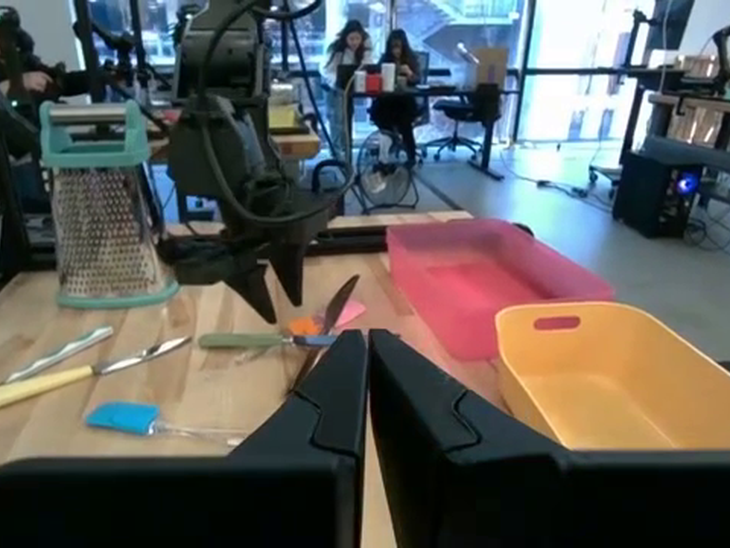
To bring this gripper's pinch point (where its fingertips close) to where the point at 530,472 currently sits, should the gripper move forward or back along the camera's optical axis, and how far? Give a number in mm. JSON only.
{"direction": "back", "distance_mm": 64}

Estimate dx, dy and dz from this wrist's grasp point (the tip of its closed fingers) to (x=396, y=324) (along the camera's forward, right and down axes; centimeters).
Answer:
(47.9, 3.3, 4.2)

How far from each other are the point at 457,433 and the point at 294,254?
448mm

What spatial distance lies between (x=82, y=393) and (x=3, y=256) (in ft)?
1.146

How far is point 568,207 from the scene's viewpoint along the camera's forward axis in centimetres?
387.6

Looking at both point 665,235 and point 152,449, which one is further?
point 665,235

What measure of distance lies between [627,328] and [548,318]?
0.231 ft

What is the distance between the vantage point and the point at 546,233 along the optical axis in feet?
11.007

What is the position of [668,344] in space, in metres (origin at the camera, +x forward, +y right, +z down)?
(0.441, 0.258, 0.060)

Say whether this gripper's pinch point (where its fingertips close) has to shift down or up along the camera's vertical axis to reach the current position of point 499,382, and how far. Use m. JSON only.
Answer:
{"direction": "down", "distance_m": 0.084}

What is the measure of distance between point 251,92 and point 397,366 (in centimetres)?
39.7

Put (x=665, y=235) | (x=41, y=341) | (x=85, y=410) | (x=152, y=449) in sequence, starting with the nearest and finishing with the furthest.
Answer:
(x=152, y=449) < (x=85, y=410) < (x=41, y=341) < (x=665, y=235)

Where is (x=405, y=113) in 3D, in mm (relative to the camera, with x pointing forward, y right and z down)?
(3758, 297, -1209)

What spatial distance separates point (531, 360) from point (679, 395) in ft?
0.404

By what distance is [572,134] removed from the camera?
499.0 centimetres

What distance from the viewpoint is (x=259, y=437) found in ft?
0.204

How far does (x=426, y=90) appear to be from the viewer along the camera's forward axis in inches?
143.80

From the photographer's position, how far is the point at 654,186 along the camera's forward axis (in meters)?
3.174

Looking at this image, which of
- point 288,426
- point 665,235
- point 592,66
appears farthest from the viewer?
point 592,66

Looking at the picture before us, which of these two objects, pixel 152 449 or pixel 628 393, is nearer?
pixel 152 449

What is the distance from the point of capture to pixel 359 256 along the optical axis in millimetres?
778

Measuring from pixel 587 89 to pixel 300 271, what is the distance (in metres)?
5.090

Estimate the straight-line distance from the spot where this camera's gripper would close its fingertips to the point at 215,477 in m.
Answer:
0.077

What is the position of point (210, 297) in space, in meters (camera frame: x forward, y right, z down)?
(0.639, -0.204, 0.031)

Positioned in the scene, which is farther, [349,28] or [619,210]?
[349,28]

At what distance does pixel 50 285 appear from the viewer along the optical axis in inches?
25.51

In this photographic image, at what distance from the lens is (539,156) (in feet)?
16.185
